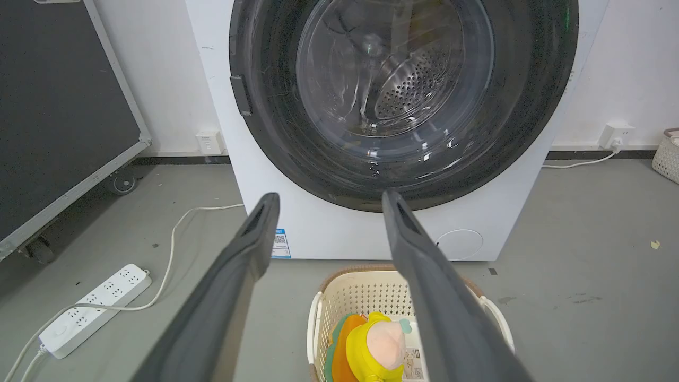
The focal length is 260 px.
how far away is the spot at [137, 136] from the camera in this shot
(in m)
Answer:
About 1.012 m from the camera.
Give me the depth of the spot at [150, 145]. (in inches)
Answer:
That's 42.4 in.
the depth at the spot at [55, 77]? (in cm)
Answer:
I'd say 70.6 cm.
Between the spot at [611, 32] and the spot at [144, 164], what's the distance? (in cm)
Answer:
Looks like 193.7 cm.
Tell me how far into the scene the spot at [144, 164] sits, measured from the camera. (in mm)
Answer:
That's 1247 mm.
